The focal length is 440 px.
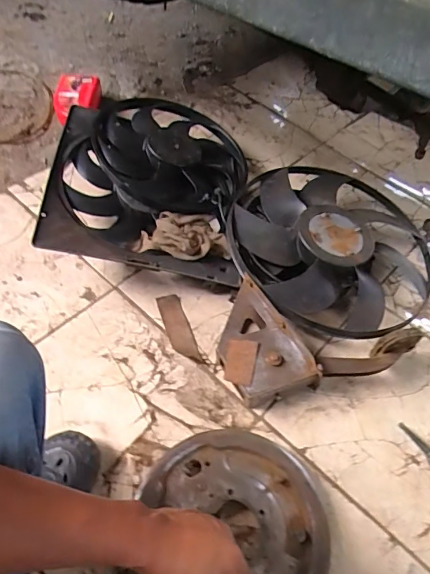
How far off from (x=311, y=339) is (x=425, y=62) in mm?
531

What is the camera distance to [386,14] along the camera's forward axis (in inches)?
21.06

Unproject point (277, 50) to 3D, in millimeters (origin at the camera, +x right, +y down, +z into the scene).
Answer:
(194, -732, 1370)

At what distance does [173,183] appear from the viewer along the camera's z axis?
3.213ft

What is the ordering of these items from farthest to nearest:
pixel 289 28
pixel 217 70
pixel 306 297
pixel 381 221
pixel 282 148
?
pixel 217 70
pixel 282 148
pixel 381 221
pixel 306 297
pixel 289 28

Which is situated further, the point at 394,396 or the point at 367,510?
the point at 394,396

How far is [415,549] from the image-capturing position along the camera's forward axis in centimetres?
70.4

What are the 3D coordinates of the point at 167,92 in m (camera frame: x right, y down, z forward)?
(-0.137, -0.560, 1.272)

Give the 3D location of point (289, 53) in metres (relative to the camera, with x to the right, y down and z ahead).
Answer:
(0.223, -0.696, 1.318)

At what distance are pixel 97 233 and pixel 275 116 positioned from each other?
0.698 meters

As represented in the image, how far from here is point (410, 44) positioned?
527 millimetres

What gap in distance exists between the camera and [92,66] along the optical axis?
1.283m

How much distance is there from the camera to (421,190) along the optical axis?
3.888 feet

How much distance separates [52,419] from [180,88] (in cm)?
97.7

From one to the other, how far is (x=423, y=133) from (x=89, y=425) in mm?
741

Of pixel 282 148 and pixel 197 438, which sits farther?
pixel 282 148

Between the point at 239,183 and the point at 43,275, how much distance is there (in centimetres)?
49.2

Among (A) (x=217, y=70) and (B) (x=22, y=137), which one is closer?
(B) (x=22, y=137)

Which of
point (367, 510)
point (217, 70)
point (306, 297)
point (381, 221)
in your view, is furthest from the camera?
point (217, 70)

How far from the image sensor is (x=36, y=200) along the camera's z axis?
1.009 metres

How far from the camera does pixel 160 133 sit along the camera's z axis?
105.4 centimetres

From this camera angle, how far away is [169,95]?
4.173ft

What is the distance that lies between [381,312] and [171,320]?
17.08 inches
